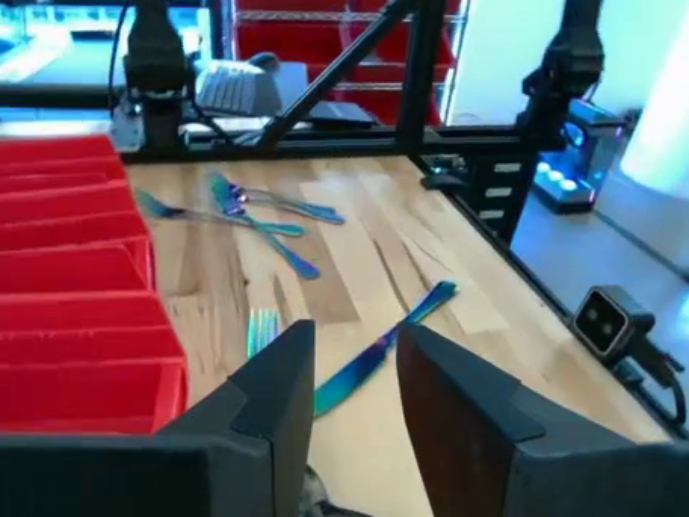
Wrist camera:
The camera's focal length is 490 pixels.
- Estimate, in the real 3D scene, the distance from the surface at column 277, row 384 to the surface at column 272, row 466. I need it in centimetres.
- 1.5 cm
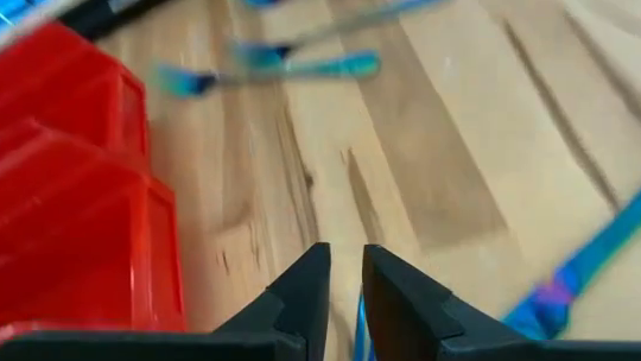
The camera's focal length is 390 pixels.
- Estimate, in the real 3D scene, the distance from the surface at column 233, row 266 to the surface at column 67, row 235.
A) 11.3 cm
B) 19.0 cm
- A) 11.3 cm
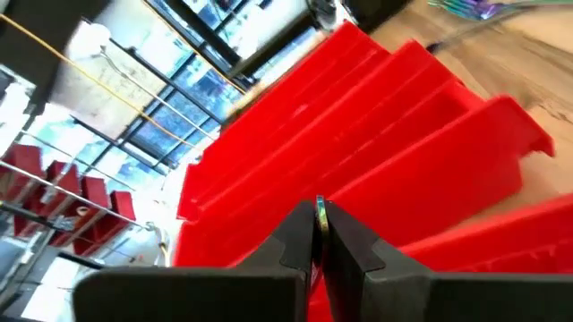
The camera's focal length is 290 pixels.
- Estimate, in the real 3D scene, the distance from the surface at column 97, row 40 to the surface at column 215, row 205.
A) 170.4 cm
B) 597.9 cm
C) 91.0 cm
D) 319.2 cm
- D) 319.2 cm
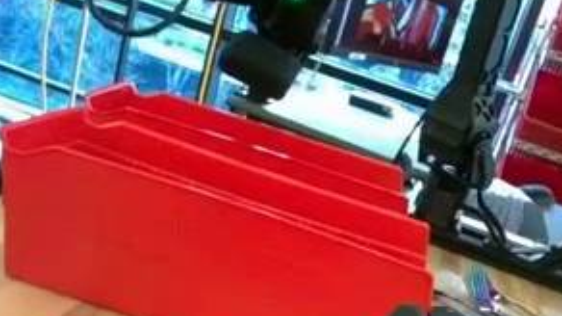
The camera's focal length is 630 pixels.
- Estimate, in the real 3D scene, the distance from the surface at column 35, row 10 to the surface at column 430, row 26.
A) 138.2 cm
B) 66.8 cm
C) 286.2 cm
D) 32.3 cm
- C) 286.2 cm
